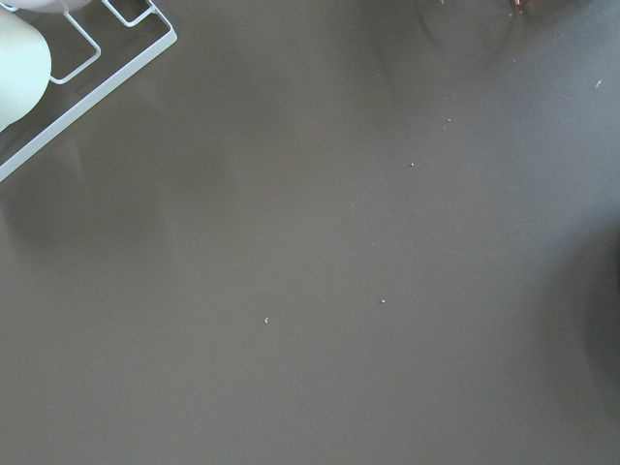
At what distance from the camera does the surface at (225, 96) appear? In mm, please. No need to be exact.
371 millimetres.

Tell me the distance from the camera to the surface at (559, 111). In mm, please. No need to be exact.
376 millimetres.

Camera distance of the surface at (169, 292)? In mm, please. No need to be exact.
354 millimetres.

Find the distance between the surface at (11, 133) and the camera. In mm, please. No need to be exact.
363 millimetres.

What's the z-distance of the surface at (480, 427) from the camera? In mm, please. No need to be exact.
348 millimetres.

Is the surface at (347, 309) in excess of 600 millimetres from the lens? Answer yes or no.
No.

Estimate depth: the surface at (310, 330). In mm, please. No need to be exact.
353 millimetres.

